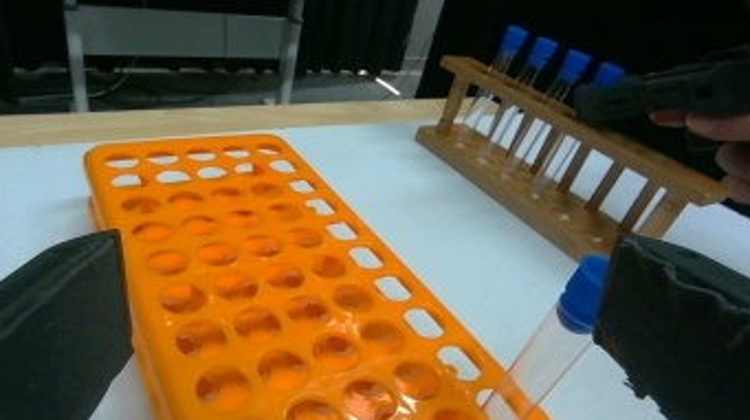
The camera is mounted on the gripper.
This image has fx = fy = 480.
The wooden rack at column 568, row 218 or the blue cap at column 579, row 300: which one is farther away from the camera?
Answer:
The wooden rack
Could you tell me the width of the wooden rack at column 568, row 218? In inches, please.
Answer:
3.4 in
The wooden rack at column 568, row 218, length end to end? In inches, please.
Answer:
8.5 in
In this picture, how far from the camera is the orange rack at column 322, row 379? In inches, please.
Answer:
6.7 in
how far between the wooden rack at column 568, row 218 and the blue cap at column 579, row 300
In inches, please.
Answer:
11.1 in
